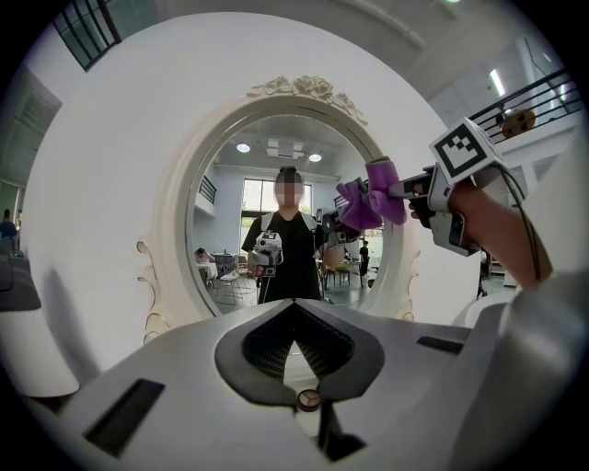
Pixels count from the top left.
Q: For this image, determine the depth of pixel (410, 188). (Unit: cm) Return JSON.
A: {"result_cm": 17.4}
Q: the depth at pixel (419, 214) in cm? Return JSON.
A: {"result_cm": 19.9}
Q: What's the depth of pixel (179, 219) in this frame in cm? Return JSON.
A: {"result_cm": 19.4}
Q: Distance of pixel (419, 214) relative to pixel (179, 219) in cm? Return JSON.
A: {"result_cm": 41.7}
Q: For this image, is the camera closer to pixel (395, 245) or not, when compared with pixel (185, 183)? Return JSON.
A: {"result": false}
